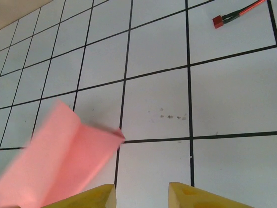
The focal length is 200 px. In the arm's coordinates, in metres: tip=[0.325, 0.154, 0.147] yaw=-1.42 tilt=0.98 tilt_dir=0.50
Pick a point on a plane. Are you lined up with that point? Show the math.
Plane: at (63, 154)
Going straight down, the gripper lands at: (200, 201)
Offset right in the picture ≈ -0.155 m
Offset up in the picture ≈ 0.059 m
Picture right, in the arm's axes = (cos(yaw), sin(yaw)) = (cos(-1.42), sin(-1.42)) = (0.150, -0.989)
Picture up, in the arm's axes = (-sin(yaw), cos(yaw)) = (0.989, 0.150)
Move = offset right × picture right + offset up × picture up = -0.155 × (0.150, -0.989) + 0.059 × (0.989, 0.150) = (0.035, 0.162) m
Goal = tip + move = (0.325, 0.154) + (0.035, 0.162) = (0.360, 0.316) m
Length of the move = √(0.035² + 0.162²) = 0.166 m
Lined up (within 0.02 m)? 0.166 ≥ 0.02, so no
